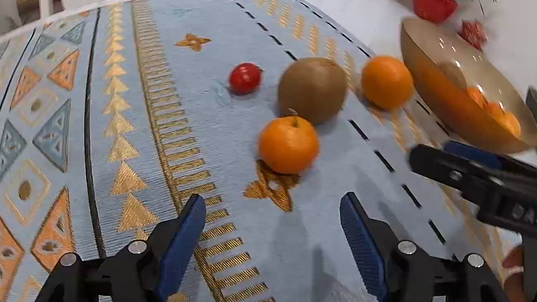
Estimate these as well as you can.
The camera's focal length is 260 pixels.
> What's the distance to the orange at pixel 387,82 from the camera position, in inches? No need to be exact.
About 9 in.
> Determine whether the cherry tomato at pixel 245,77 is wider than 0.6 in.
Yes.
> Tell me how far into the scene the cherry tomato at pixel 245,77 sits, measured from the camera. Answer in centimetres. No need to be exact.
About 22 cm.
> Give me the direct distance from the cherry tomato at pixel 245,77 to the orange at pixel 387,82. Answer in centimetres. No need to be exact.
About 14 cm.
